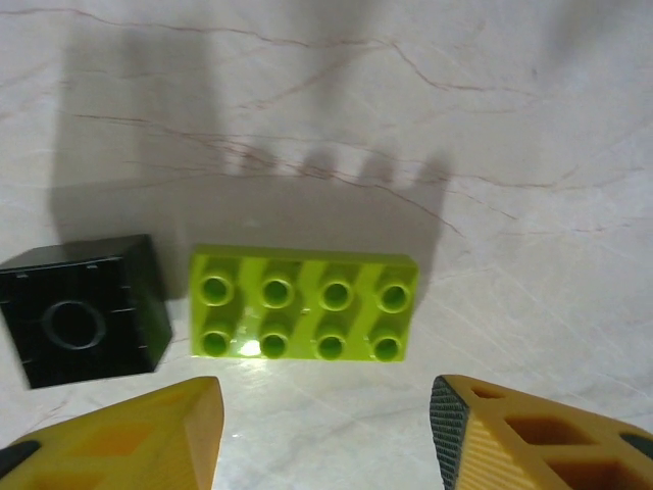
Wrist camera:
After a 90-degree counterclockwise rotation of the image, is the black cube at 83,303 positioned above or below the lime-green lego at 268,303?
below
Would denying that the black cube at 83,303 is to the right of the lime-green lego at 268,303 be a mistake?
no
